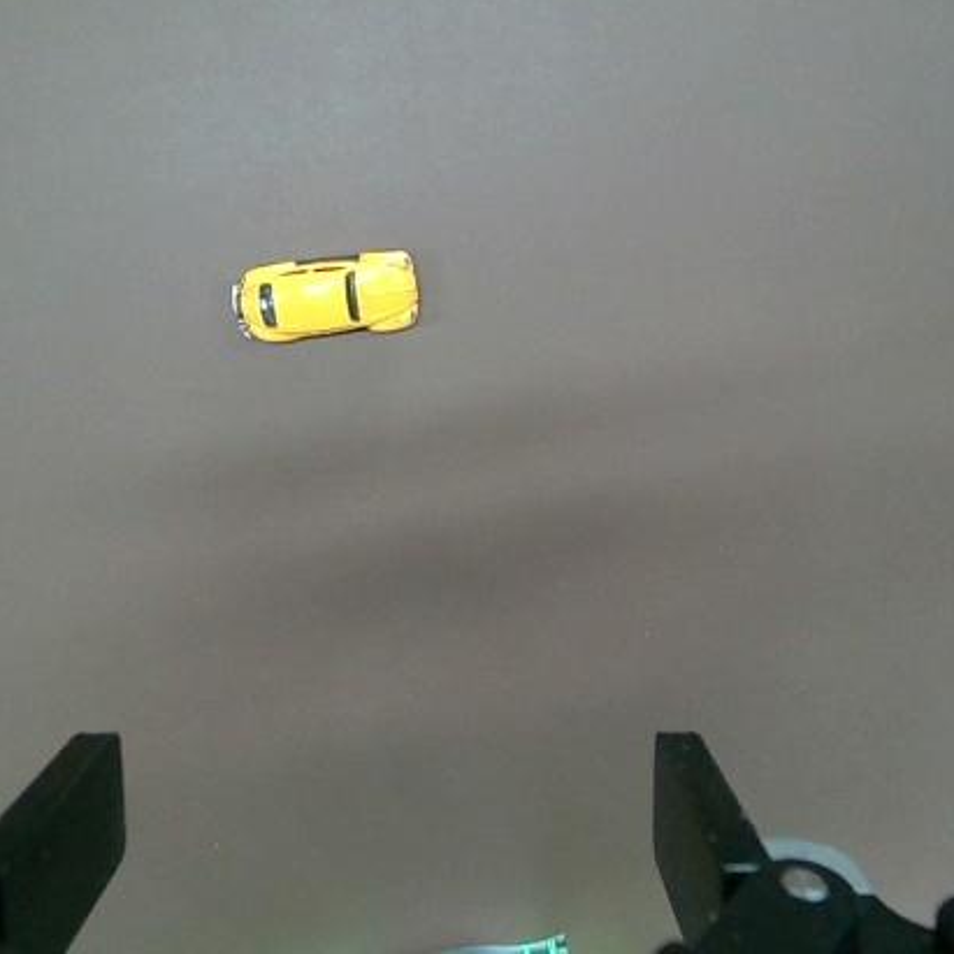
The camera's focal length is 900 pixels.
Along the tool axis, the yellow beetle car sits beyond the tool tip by 37cm.
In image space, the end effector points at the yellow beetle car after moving up.
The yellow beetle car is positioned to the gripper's left.
